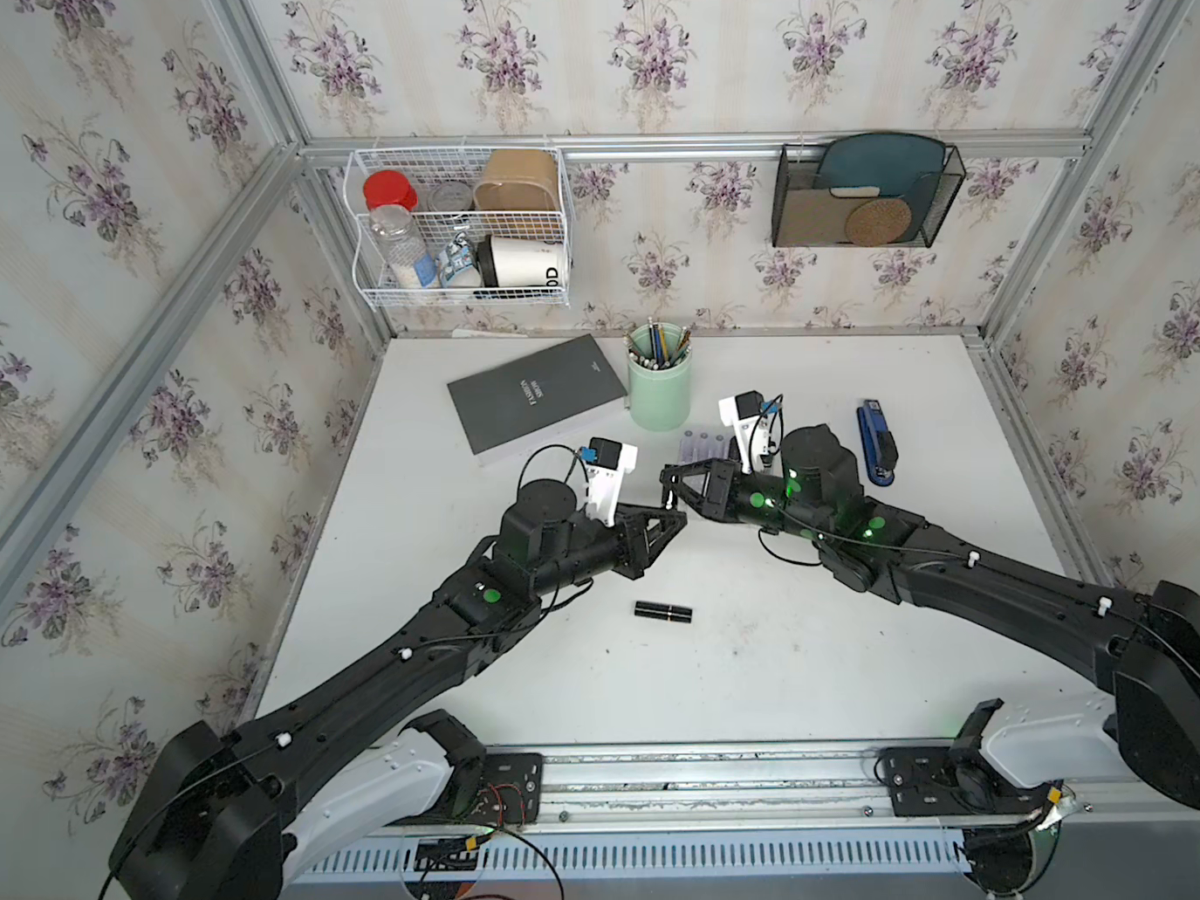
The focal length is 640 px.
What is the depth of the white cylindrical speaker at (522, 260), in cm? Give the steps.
Physical size ≈ 12.8 cm
Edges: (477, 260), (566, 260)
Apparent size = 566 − 477 = 89 px
Distance from the camera = focal length × physical size ÷ apparent size = 640 × 12.8 ÷ 89 = 92.0 cm
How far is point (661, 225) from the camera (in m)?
1.10
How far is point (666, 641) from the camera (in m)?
0.86
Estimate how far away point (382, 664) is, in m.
0.50
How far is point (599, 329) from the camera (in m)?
1.27
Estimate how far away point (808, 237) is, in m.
1.01
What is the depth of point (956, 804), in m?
0.73
